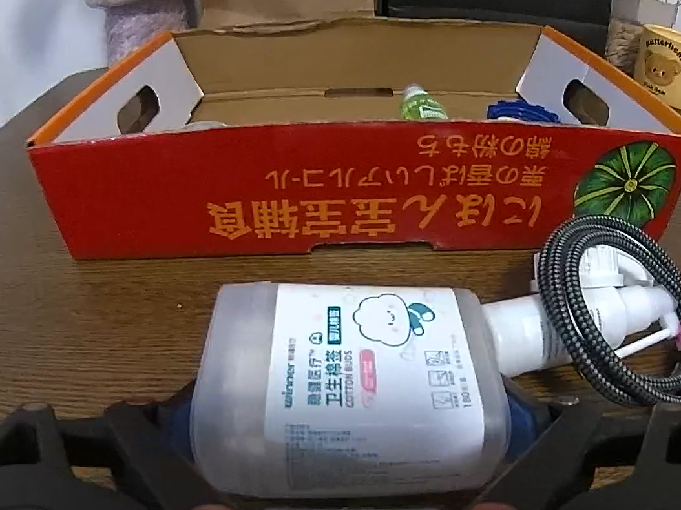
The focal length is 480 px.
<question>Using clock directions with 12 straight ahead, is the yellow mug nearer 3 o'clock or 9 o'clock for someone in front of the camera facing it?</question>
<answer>9 o'clock</answer>
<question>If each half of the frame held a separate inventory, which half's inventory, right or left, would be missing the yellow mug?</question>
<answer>left</answer>
